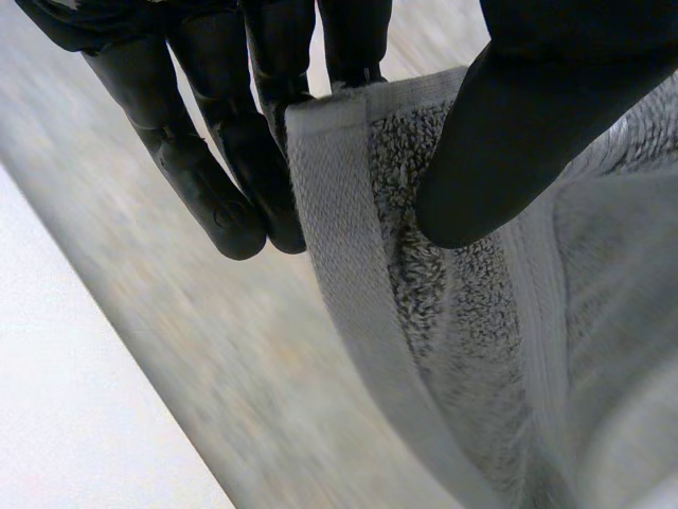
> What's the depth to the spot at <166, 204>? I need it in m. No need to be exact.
0.54 metres
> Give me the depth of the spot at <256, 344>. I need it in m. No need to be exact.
0.54 metres
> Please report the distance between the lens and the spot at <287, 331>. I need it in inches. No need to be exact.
21 inches
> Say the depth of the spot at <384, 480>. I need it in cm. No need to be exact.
53 centimetres
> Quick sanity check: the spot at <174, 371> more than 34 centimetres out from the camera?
Yes
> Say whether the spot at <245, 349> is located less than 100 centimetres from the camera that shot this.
Yes
